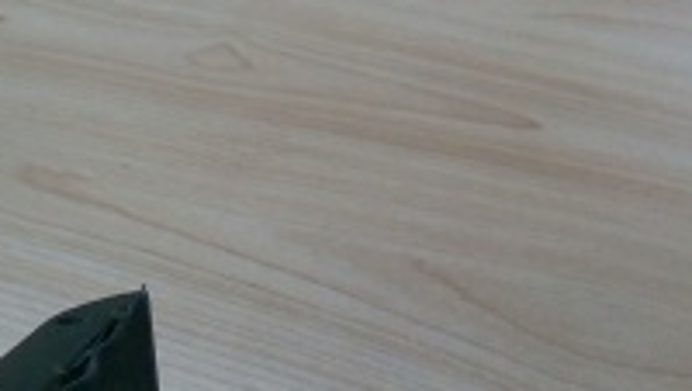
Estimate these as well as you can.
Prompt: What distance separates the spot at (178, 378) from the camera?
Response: 18.9 cm.

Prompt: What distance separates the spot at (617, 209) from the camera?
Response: 21.4 cm.

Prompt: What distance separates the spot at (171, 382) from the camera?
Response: 18.8 cm.

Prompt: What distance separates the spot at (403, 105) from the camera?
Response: 23.7 cm.

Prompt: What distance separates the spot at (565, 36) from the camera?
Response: 25.2 cm.

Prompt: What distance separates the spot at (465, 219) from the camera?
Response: 21.3 cm.

